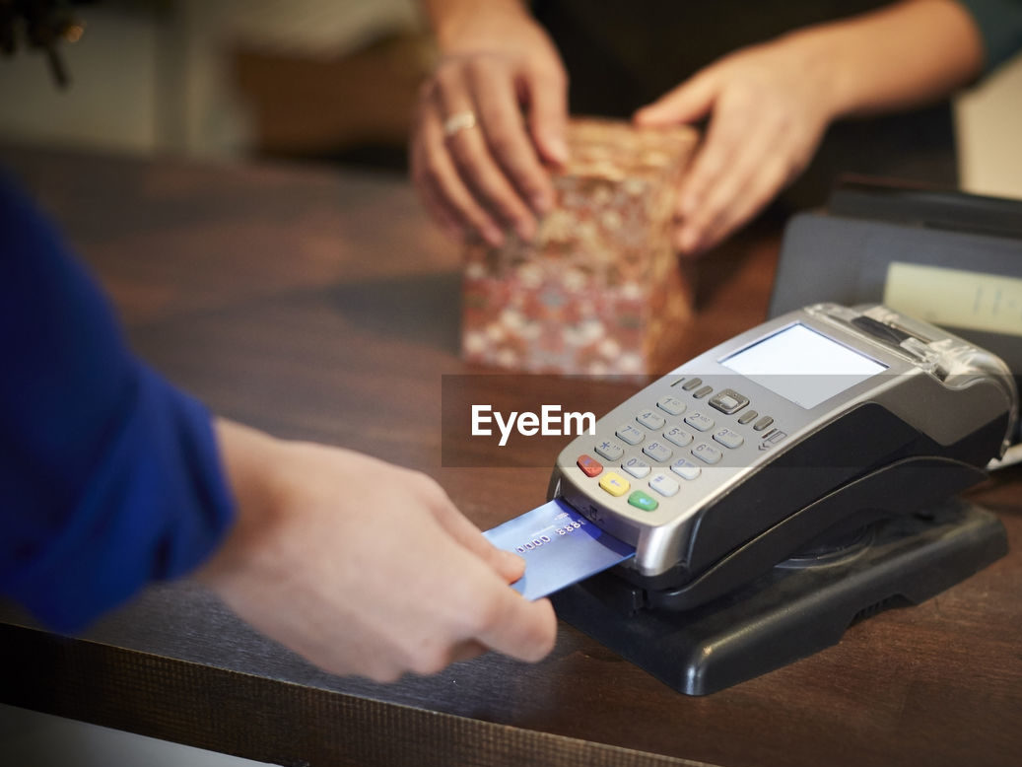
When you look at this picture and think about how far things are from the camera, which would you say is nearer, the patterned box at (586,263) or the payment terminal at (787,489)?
The payment terminal.
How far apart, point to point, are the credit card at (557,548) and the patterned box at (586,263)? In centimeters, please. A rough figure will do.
About 27 centimeters.
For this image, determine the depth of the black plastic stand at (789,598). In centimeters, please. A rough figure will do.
About 64 centimeters.
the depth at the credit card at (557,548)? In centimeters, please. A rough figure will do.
About 62 centimeters.
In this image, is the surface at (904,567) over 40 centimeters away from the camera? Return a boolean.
True
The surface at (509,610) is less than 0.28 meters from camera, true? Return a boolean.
False
